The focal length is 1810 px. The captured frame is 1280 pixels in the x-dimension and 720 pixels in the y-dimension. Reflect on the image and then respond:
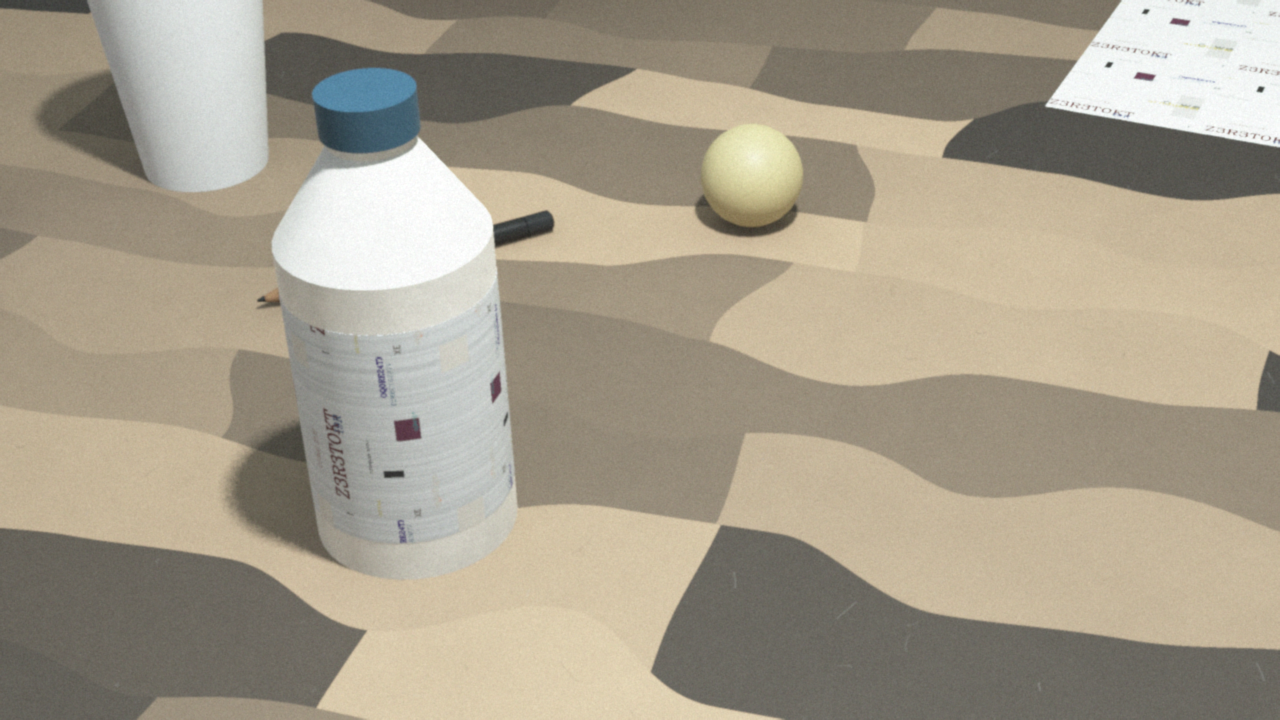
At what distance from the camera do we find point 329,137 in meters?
0.518

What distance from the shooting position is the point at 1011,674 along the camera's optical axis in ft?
1.756

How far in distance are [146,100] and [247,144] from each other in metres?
0.049

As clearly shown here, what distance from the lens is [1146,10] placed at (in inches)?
37.20

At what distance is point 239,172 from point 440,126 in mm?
100

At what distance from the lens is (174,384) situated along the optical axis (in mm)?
680

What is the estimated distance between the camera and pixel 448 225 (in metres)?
0.530

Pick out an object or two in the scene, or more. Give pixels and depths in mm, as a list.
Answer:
- ball (751, 175): 738 mm

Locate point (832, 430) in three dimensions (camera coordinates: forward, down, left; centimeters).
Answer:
(64.1, 2.5, -6.8)

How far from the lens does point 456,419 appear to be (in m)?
0.554

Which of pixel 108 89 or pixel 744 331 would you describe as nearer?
pixel 744 331

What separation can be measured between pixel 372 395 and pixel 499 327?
0.155 ft

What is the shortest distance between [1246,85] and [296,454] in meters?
0.498

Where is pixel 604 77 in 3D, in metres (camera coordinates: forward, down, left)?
(0.897, -0.140, 0.018)

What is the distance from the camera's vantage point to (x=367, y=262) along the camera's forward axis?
521mm

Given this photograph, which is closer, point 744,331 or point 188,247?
point 744,331

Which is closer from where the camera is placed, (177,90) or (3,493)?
(3,493)

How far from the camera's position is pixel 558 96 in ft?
2.890
